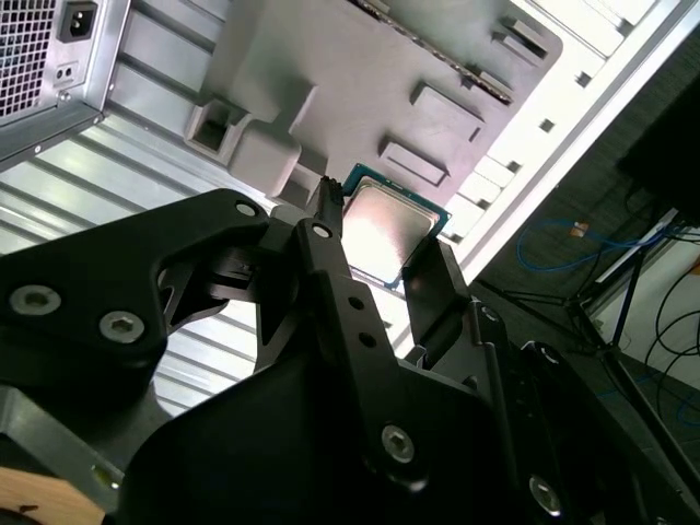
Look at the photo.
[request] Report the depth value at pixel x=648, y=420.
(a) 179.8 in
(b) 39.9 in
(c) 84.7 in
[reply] (b)
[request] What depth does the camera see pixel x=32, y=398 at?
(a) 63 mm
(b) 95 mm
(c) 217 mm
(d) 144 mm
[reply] (a)
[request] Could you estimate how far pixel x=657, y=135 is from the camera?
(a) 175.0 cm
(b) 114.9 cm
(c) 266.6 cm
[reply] (b)
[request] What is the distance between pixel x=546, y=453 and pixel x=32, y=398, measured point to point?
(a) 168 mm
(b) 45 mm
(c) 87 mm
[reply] (c)
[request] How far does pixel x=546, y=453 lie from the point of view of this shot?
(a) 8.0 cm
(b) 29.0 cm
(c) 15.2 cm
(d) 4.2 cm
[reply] (a)
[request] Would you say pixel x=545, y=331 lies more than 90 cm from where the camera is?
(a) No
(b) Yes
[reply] (b)
